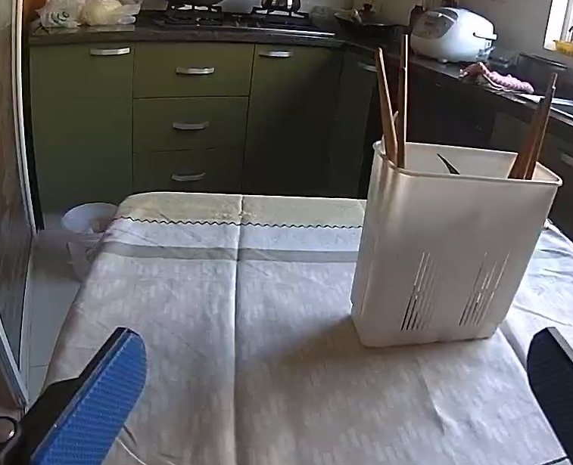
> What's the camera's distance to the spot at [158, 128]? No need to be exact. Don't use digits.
one thousand seven hundred forty millimetres
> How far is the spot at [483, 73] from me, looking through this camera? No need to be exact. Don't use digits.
one thousand one hundred eighty-six millimetres
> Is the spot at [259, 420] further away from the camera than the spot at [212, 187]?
no
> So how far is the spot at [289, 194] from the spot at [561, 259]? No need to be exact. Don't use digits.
one thousand six hundred sixty-four millimetres
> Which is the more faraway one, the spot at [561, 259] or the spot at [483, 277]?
the spot at [561, 259]
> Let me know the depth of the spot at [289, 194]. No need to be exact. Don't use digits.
two thousand one hundred thirty-six millimetres
